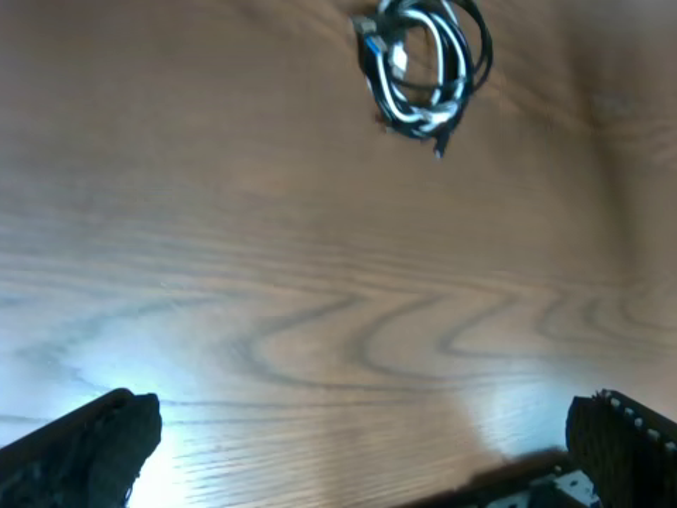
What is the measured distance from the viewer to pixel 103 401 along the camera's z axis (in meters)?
0.088

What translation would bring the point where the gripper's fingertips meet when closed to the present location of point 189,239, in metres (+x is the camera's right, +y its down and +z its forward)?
(-0.098, -0.043, 0.201)

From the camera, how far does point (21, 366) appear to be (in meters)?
0.261

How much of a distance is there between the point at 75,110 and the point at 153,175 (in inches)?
2.00

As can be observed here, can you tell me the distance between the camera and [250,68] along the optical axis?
0.299 meters

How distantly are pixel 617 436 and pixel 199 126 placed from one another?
27.3cm

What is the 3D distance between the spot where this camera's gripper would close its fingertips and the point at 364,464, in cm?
33.5

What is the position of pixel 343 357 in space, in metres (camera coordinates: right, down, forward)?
(0.005, 0.083, 0.367)

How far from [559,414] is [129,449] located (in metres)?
0.561

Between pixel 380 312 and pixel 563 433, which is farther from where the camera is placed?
pixel 563 433

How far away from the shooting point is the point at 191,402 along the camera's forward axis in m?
0.312

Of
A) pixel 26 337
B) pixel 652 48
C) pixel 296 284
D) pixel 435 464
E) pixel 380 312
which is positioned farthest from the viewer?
pixel 652 48

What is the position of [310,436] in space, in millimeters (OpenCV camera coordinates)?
(-21, 144, 362)

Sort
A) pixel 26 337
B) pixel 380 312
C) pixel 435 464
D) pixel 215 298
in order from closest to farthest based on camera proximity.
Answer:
pixel 26 337 < pixel 215 298 < pixel 380 312 < pixel 435 464

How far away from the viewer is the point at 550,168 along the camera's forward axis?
1.523ft

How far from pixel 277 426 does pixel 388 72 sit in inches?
10.77

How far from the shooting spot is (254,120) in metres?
0.306

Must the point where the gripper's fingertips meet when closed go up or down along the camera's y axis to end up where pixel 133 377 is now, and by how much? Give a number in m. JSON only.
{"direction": "down", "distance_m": 0.043}

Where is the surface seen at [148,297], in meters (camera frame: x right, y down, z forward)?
(-0.116, 0.026, 0.289)

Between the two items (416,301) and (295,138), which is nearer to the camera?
(295,138)

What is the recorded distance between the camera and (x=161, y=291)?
29.2 centimetres

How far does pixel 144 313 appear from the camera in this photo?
28.9cm

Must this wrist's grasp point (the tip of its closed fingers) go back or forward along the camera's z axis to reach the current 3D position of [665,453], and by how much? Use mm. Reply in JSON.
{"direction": "back", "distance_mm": 25}

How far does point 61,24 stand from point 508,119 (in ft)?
1.158

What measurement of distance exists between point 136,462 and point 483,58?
403 millimetres

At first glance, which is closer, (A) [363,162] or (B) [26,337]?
(B) [26,337]

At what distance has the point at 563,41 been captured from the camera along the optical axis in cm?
44.8
